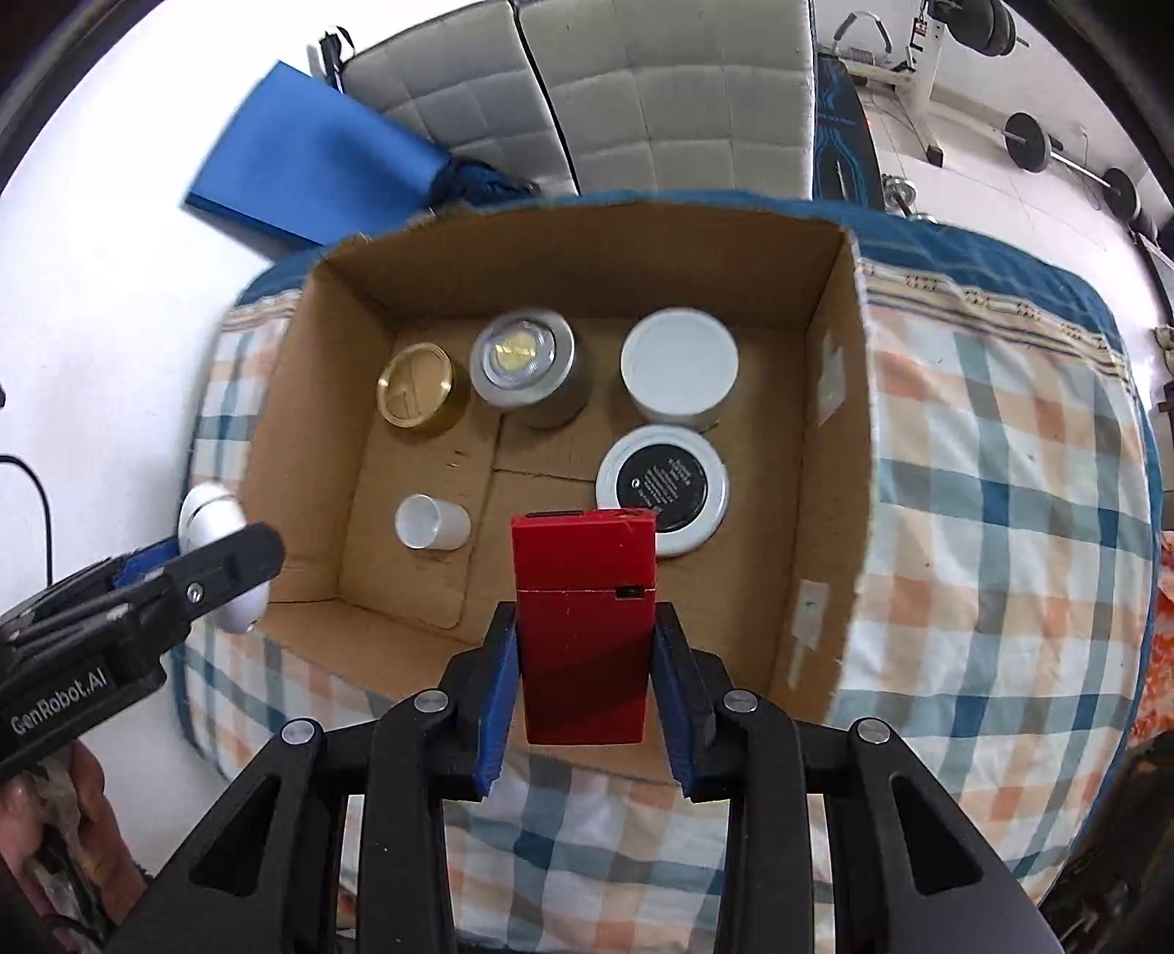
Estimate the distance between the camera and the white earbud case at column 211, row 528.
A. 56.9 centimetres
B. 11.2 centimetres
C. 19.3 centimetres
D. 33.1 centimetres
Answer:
B
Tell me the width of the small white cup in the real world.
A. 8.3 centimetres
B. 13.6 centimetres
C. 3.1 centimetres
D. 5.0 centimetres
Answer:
C
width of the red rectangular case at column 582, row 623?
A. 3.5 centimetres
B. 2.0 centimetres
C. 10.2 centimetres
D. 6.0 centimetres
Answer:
A
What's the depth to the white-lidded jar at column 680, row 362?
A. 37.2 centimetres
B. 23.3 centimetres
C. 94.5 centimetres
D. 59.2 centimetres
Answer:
B
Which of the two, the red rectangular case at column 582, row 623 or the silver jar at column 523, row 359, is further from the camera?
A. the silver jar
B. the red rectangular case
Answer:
A
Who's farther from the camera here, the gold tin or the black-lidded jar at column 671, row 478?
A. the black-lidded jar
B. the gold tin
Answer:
B
